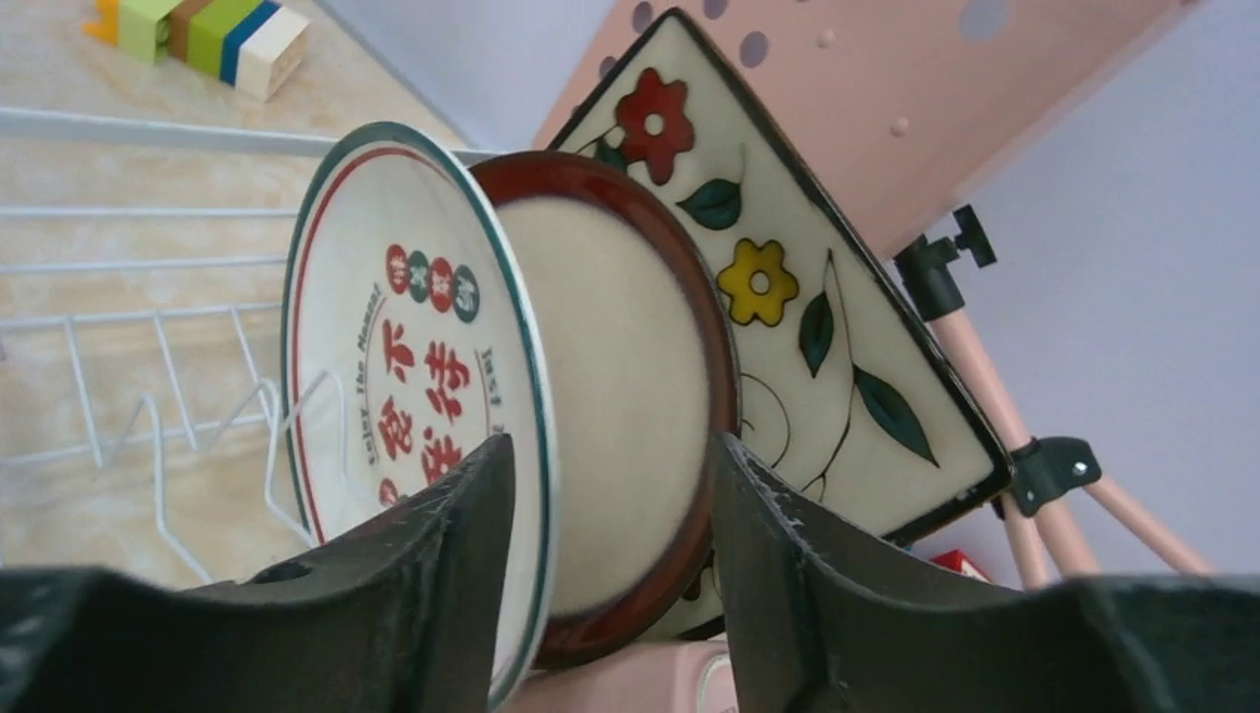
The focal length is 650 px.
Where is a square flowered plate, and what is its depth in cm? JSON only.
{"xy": [868, 430], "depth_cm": 21.4}
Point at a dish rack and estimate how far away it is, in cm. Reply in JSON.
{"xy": [146, 482], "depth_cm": 26.9}
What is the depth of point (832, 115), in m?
0.34
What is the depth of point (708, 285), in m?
0.22
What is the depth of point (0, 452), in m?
0.25
